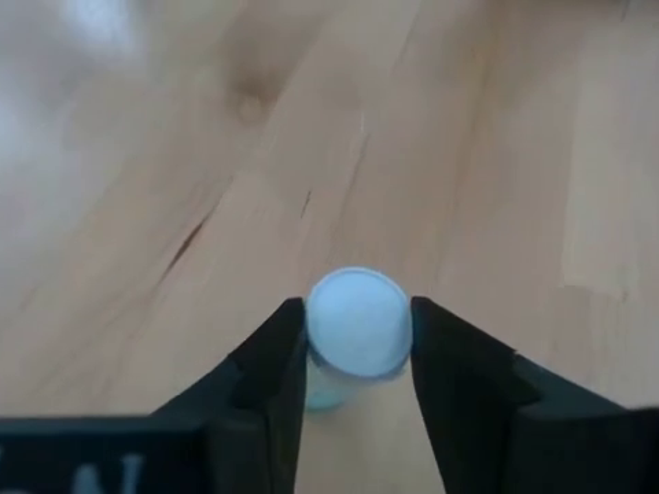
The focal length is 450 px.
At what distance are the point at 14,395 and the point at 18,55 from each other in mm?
172

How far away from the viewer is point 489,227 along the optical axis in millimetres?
189

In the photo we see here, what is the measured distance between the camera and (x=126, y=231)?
0.176 meters

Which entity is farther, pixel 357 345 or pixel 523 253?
pixel 523 253

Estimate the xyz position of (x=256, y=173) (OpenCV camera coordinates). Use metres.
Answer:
(-0.032, -0.032, 0.194)

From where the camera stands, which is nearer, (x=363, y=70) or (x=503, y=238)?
(x=503, y=238)

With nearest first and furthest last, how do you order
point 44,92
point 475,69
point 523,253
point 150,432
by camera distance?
1. point 150,432
2. point 523,253
3. point 44,92
4. point 475,69

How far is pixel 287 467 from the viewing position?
0.244 feet

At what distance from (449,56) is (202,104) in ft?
0.437

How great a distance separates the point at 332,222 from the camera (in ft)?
0.605

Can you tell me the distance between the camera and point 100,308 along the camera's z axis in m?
0.160

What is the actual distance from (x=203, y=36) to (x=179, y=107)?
5.3 centimetres

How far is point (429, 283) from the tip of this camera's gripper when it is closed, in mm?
72

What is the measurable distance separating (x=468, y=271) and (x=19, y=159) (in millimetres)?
196

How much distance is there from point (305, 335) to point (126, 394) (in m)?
0.090

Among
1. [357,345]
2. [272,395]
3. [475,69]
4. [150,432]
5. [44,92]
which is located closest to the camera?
[150,432]

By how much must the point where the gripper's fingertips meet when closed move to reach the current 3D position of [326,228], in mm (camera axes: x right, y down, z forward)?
(-10, -25, 74)

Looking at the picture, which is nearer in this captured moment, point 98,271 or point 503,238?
point 98,271

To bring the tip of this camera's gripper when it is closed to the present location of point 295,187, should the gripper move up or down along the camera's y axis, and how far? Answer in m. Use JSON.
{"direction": "up", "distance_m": 0.043}

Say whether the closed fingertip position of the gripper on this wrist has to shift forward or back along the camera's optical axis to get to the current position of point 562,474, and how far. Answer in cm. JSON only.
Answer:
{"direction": "back", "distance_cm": 5.8}

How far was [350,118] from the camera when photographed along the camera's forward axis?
213mm

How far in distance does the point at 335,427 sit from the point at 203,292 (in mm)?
67

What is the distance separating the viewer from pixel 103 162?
191mm

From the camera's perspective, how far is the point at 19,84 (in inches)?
8.23

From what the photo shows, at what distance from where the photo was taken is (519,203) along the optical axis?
196mm

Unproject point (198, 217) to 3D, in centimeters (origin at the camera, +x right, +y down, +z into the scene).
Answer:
(-5.4, -1.2, 18.1)

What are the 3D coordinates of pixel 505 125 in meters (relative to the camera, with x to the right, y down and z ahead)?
(0.086, -0.059, 0.218)
